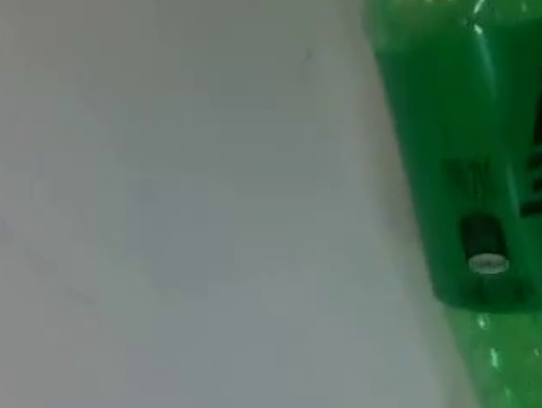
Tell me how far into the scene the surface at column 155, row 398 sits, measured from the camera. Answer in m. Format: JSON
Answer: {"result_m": 0.273}
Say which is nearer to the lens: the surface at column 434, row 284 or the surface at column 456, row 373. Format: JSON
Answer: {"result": "surface at column 434, row 284"}
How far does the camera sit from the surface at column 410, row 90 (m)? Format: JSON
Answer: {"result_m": 0.227}
